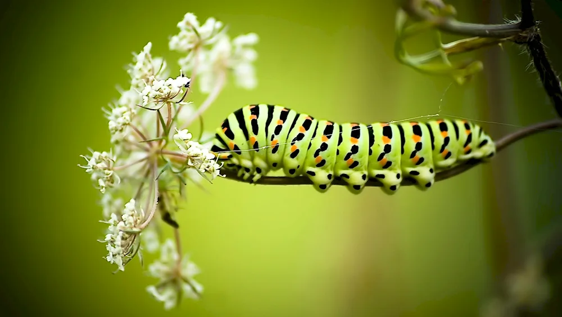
**Question:** Report the point-to-point distance between the umbel flower head at 164,148 and the white flower at 123,235. Answer in inches.
**Answer:** Roughly 0.5 in.

**Question:** How far does the camera sit from the umbel flower head at 164,148? Answer in inches.
**Answer:** Approximately 3.3 in.

**Question:** How far from the camera would you say the white flower at 123,235 is? Answer in inches.
**Answer:** Around 3.1 in.

